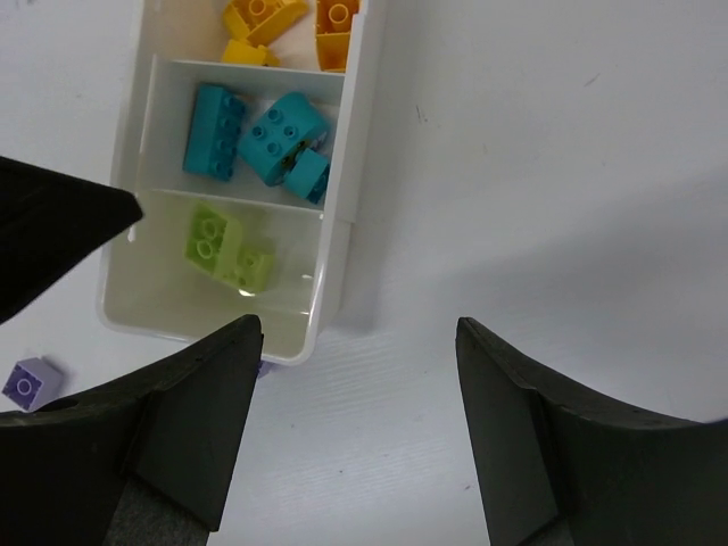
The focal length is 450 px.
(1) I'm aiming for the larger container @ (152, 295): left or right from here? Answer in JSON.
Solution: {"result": "left"}
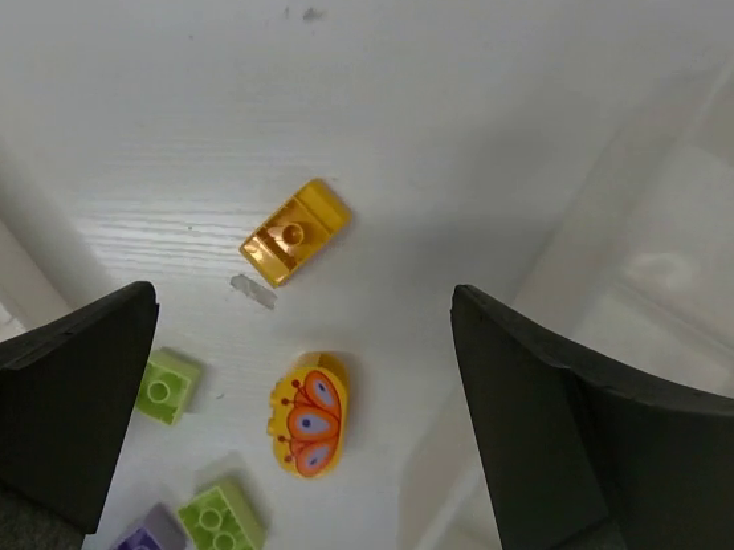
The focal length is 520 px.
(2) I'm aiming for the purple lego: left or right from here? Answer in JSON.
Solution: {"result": "left"}
